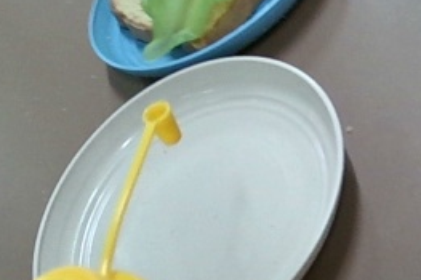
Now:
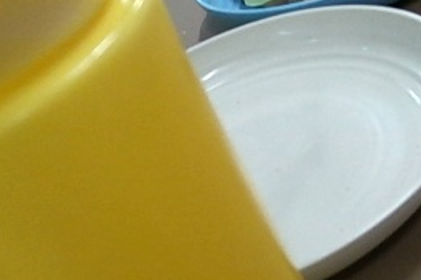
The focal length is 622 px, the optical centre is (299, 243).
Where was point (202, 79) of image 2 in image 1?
[128, 137]
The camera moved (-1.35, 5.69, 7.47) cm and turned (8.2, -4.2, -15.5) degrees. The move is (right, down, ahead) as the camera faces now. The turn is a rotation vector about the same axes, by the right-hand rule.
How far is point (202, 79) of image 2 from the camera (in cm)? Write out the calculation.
Match in image 1: (128, 137)
Lens distortion: small
With the camera's turn undone = (128, 137) rotated by (-8.2, 4.2, 15.5) degrees = (200, 193)
Shift in y = 193 - 79 = 114 px
Pixels from centre = 193 - 243 = -50 px
Depth = (focal length · move down - pixels from centre · move ahead) / shift = (622 · 5.69 - (-50) · 7.47) / 114 = (3539.18 - (-373.5)) / 114 = 3912.68 / 114 = 34.3 cm
